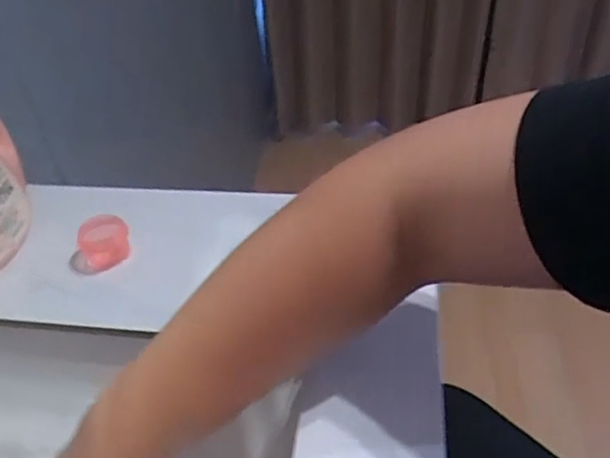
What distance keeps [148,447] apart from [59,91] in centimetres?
35.8

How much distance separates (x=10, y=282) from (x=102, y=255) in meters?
0.078

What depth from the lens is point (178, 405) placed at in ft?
1.127

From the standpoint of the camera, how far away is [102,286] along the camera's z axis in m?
0.479

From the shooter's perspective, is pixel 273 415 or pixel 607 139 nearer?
pixel 607 139

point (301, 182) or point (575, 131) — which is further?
point (301, 182)

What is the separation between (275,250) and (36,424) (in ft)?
0.908

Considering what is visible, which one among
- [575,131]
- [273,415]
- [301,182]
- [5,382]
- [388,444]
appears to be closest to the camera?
[575,131]

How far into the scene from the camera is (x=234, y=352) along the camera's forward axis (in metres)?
0.343

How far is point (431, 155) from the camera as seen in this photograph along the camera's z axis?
0.337 m

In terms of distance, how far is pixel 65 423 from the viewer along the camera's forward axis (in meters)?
0.455

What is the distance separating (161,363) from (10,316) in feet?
0.615

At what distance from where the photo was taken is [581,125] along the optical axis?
1.046 ft

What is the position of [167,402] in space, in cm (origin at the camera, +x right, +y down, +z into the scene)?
(-8.3, 10.4, 34.2)

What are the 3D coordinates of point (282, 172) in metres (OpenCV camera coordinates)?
(-0.039, -0.097, 0.984)

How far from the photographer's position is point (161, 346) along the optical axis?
1.146ft

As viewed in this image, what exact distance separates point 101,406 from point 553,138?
30.5 cm

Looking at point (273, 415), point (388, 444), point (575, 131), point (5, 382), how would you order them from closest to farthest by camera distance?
point (575, 131), point (388, 444), point (273, 415), point (5, 382)

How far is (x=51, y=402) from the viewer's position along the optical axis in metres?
0.461

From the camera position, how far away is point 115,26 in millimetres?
437

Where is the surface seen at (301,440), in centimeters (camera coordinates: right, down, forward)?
(-0.3, 13.4, 36.2)

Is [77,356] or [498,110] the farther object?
[77,356]

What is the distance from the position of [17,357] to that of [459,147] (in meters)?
0.389
